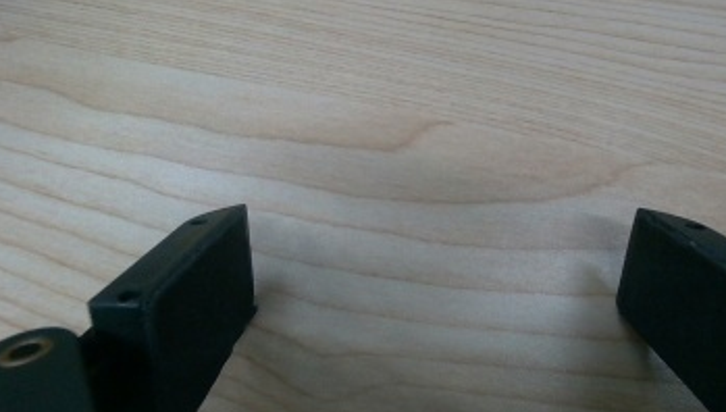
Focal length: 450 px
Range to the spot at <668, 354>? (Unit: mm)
Approx. 74 mm
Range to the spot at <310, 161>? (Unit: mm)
Approx. 120 mm
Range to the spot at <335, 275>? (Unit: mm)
Approx. 105 mm
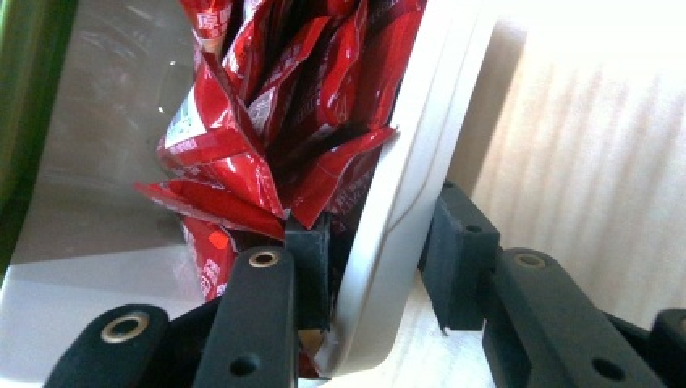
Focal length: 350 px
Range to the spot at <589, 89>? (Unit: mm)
Approx. 104 mm
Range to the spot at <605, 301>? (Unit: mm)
Approx. 95 mm
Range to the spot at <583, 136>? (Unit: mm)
Approx. 104 mm
